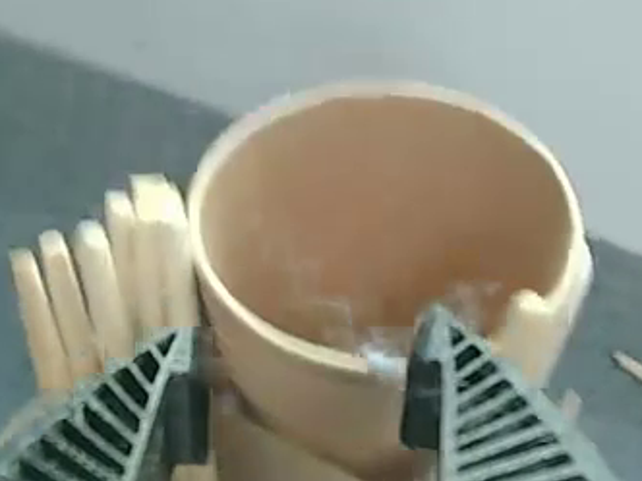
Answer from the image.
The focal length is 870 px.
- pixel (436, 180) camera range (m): 0.193
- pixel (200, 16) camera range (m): 0.464
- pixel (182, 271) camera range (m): 0.153
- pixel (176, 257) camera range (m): 0.152
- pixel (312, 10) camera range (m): 0.428
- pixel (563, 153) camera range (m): 0.416
